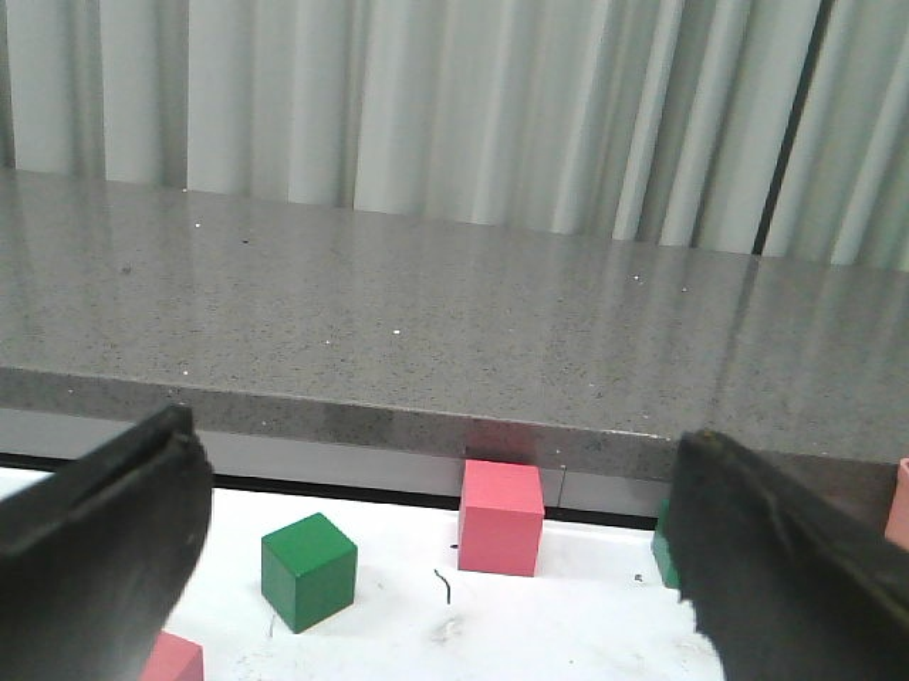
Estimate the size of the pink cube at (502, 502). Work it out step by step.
True size ~ 8.2 cm
Edge pixels: (495, 573), (506, 464)
Size in the image = sqrt((506 - 495)**2 + (573 - 464)**2) = 110 px
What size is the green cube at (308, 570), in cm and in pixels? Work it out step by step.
True size ~ 7.3 cm
Edge pixels: (262, 593), (355, 547)
Size in the image = sqrt((355 - 262)**2 + (593 - 547)**2) = 104 px
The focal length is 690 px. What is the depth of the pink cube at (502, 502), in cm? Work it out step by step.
Depth = focal length * true size / size in the image = 690 * 8.2 / 110 = 51.4 cm
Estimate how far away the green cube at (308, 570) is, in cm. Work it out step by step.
Depth = focal length * true size / size in the image = 690 * 7.3 / 104 = 48.4 cm
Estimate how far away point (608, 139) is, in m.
1.137
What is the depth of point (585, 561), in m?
0.561
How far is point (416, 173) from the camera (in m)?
1.153
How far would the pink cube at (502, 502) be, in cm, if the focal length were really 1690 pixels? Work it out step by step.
Depth = focal length * true size / size in the image = 1690 * 8.2 / 110 = 126.0 cm
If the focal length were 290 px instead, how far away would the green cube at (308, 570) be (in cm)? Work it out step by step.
Depth = focal length * true size / size in the image = 290 * 7.3 / 104 = 20.4 cm
